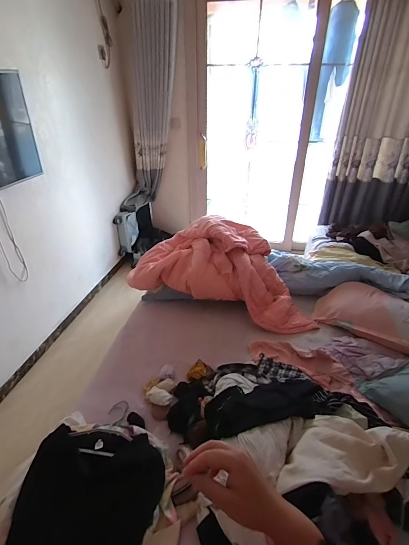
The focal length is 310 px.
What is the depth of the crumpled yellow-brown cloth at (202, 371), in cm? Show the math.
Edges: (187, 373), (214, 373)
Real span: about 11.9 cm
Apparent span = 214 - 187 = 27 px
Distance = focal length * real span / apparent span = 310 * 11.9 / 27 = 136.6 cm
